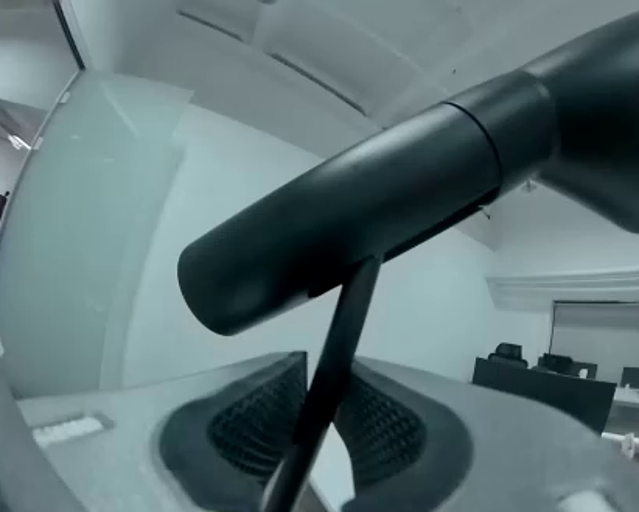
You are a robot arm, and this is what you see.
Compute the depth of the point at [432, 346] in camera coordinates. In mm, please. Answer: 2369
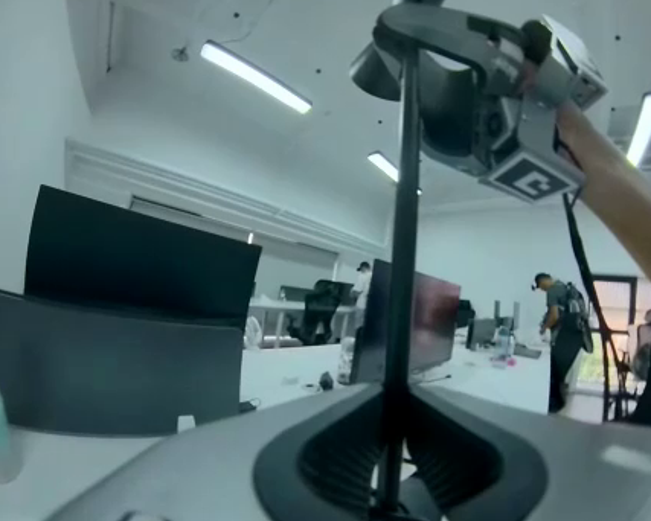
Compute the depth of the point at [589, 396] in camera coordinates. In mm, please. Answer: 1533
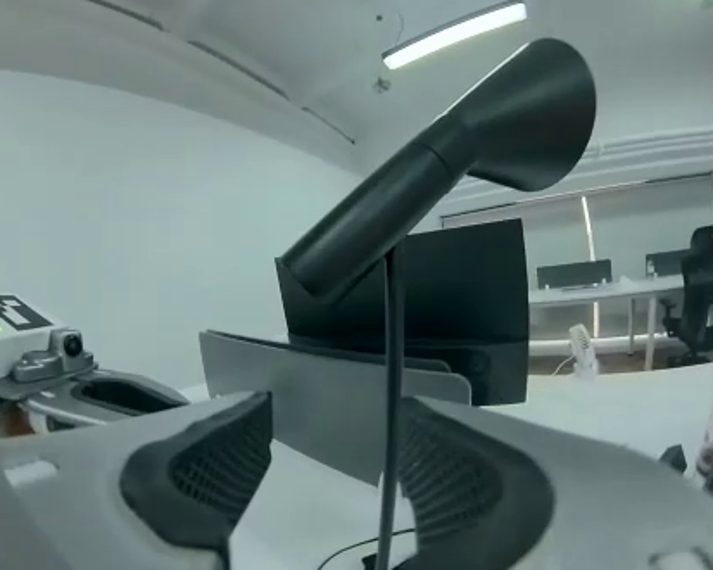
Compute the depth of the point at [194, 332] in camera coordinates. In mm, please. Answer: 1460
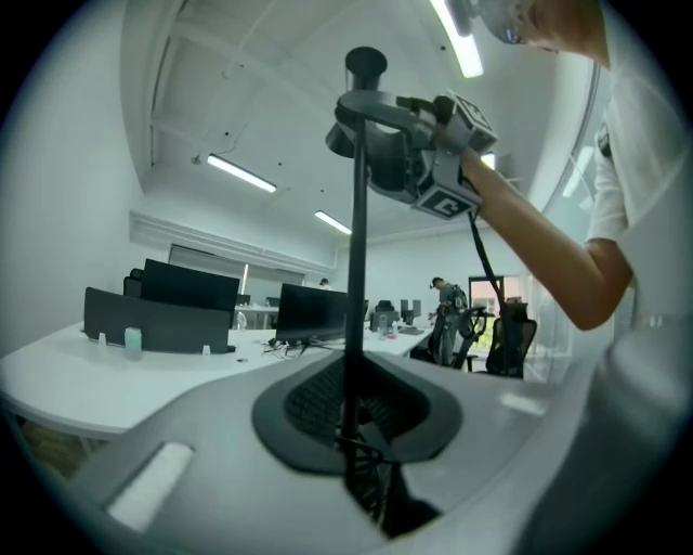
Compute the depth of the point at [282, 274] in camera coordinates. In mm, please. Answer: 4485
